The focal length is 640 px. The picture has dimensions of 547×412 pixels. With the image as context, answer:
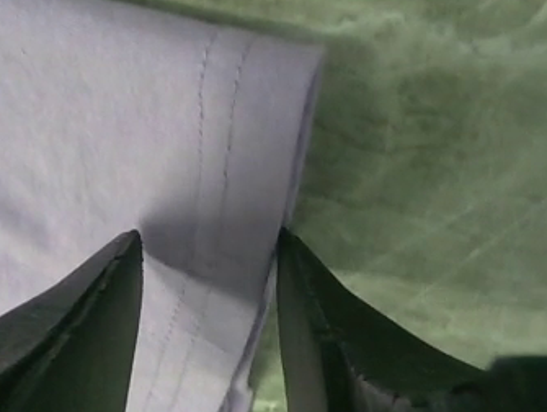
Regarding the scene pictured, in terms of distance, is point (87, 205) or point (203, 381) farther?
point (203, 381)

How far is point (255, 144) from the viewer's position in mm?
131

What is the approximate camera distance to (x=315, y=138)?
0.436ft

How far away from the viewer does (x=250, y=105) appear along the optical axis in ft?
0.410

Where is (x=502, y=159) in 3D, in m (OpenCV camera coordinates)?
(0.044, -0.009, 0.127)

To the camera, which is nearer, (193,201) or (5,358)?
(5,358)

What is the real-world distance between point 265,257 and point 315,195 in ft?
0.065

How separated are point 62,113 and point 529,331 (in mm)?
117

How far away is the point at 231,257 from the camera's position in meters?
0.153

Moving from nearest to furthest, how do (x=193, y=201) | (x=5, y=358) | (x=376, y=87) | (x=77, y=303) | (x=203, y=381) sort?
(x=5, y=358), (x=77, y=303), (x=376, y=87), (x=193, y=201), (x=203, y=381)

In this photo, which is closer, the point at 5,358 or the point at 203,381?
the point at 5,358

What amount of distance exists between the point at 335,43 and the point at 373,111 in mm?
16

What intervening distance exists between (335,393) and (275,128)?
70 millimetres

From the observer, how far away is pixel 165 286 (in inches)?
6.52

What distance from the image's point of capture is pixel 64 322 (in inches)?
3.59

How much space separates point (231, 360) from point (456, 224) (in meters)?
0.073

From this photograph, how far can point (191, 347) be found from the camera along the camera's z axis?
0.178 metres

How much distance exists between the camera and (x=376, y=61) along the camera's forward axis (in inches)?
4.70

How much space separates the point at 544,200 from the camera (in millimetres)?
131

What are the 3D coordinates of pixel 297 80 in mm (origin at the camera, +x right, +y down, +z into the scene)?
(4, -23, 118)

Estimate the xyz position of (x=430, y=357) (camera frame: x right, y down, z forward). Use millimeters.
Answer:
(19, 19, 82)

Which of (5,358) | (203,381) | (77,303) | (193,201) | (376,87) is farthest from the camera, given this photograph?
(203,381)
